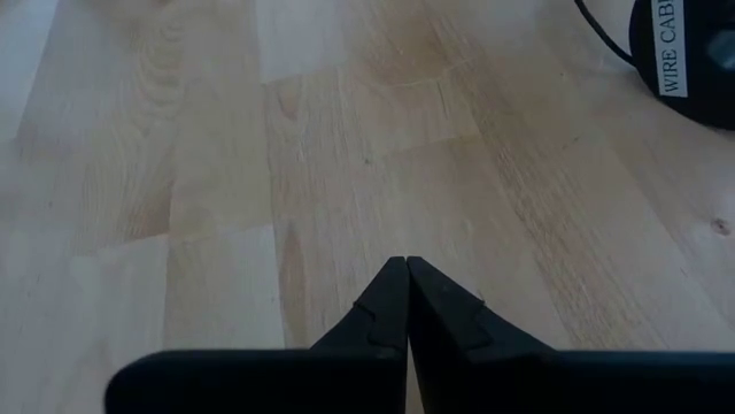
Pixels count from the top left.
Prompt: What's the left-right separation from the fingertips to the spool at (689, 52)? A rough figure will do.
Response: 10cm to the right

